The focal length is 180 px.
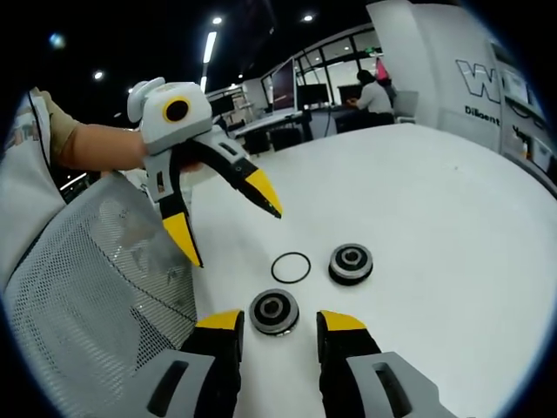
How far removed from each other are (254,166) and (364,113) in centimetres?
203.7

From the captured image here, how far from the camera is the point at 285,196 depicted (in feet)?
1.083

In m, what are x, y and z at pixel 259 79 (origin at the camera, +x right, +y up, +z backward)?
(-0.602, 3.995, -4.106)

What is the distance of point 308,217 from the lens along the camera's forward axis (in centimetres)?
26.5

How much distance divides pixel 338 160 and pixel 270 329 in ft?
1.340

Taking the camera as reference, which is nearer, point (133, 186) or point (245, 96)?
point (133, 186)

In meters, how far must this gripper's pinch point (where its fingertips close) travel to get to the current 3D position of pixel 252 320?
0.036

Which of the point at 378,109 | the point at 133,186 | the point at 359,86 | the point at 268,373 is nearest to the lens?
the point at 268,373

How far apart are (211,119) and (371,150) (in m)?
0.452

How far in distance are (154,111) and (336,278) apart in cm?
23.3

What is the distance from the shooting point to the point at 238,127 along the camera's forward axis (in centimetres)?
80.2

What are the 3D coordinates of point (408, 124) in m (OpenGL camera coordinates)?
(0.723, 0.540, -0.757)

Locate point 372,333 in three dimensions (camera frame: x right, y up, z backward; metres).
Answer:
(0.075, -0.094, -0.118)

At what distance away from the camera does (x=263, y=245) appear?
0.783 ft

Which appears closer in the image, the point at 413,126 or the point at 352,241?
the point at 352,241

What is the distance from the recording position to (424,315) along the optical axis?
0.362ft

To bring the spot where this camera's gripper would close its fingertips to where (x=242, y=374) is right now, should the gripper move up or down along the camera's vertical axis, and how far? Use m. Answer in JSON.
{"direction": "down", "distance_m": 0.065}

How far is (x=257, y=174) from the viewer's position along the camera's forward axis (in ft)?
0.548

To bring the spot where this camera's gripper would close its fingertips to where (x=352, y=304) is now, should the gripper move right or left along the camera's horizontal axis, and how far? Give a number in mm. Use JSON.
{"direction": "right", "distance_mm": 61}

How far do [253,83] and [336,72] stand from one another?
97.07 inches

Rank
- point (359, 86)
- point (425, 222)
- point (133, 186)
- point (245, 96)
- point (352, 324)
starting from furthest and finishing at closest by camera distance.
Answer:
1. point (245, 96)
2. point (359, 86)
3. point (133, 186)
4. point (425, 222)
5. point (352, 324)

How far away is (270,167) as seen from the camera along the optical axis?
479mm

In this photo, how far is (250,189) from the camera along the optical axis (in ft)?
0.549

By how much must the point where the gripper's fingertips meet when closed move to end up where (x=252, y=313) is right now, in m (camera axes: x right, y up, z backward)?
(-0.028, -0.017, -0.014)

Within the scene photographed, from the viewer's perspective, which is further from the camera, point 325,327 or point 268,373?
point 268,373

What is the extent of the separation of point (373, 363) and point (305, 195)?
0.289 metres

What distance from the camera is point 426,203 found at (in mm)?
227
